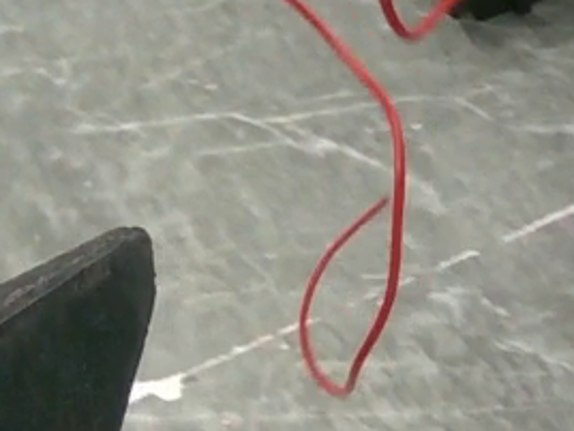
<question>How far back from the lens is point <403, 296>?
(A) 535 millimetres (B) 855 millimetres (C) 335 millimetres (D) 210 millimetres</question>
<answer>A</answer>
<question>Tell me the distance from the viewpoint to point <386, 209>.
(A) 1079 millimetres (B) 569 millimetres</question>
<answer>B</answer>
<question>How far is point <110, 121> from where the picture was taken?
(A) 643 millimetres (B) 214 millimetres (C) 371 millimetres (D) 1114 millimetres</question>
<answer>A</answer>
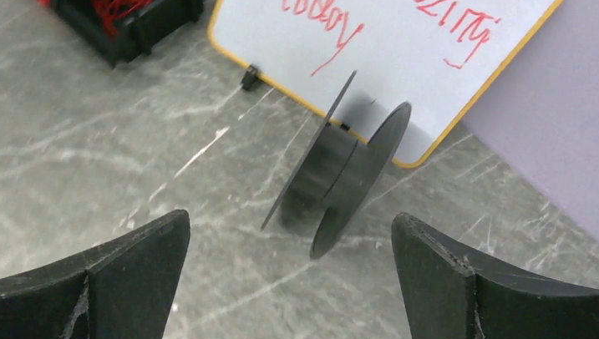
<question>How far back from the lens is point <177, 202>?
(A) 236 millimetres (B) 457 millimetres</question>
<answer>B</answer>
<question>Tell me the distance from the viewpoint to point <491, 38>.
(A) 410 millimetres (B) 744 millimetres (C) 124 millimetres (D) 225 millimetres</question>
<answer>A</answer>
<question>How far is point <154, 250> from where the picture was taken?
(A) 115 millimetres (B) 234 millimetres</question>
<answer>A</answer>
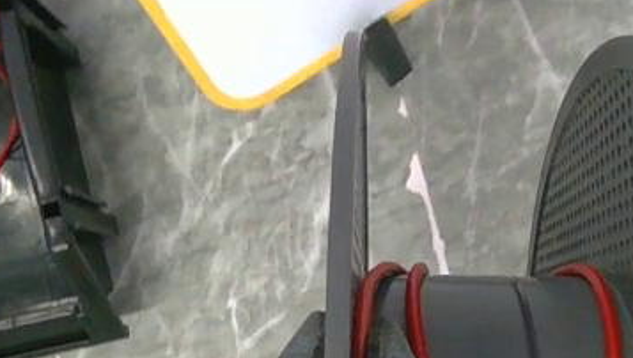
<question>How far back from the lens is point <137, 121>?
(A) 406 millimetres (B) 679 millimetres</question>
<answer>A</answer>
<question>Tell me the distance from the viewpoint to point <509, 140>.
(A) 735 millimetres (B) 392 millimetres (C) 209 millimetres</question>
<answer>B</answer>
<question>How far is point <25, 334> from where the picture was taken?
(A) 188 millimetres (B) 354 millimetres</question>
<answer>B</answer>
